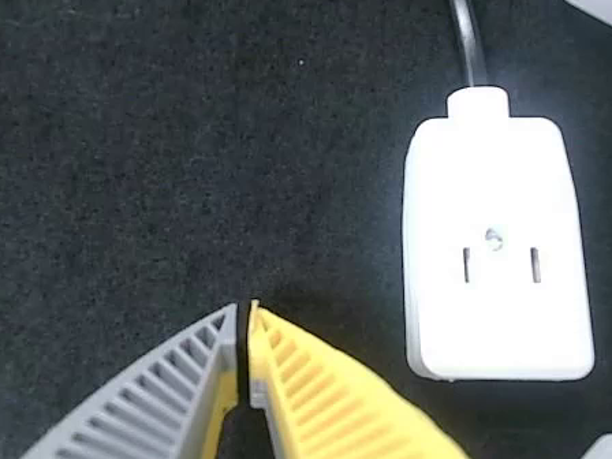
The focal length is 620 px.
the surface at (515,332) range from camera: 11.0 cm
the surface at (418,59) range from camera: 13.7 cm
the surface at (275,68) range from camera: 13.6 cm
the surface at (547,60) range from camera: 13.8 cm
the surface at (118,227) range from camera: 13.4 cm
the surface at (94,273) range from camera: 13.3 cm
